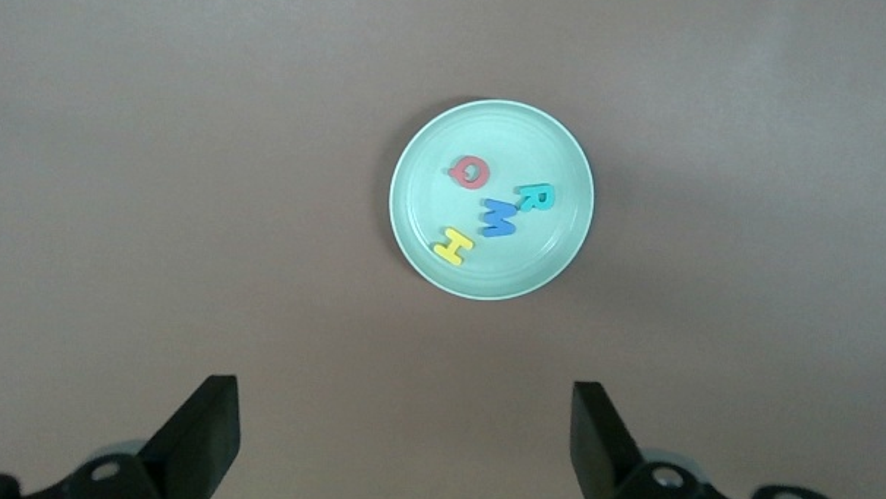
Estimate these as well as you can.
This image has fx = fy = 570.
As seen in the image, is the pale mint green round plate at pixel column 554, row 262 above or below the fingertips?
above
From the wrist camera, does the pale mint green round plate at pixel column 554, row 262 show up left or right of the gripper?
right
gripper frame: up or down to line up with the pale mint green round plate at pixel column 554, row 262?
down
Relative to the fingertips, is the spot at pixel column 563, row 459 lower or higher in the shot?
lower
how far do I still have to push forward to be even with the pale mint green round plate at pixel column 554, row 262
16.1 inches
